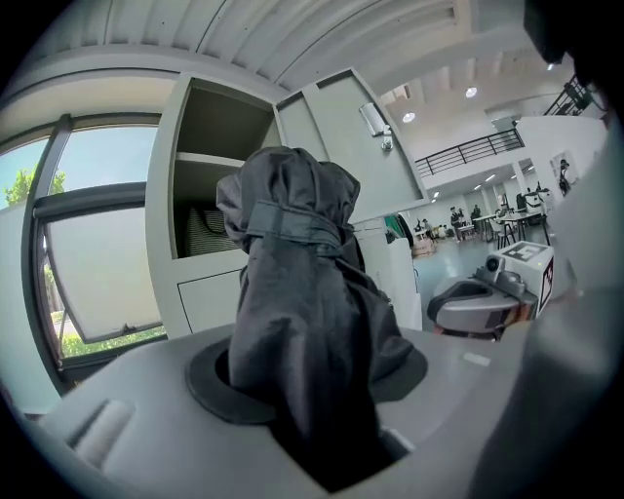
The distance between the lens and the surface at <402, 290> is 77 centimetres.
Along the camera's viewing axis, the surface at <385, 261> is 68 centimetres out.
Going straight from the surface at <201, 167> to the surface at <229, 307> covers 28 centimetres.
